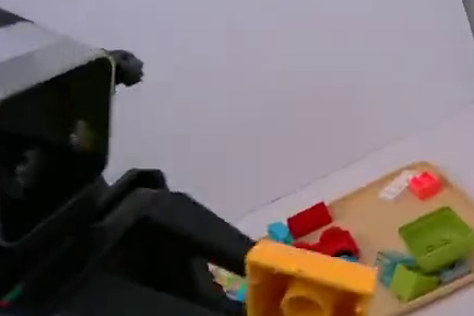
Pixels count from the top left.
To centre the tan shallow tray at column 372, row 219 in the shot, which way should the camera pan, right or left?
right
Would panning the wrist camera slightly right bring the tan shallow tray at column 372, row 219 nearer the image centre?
yes
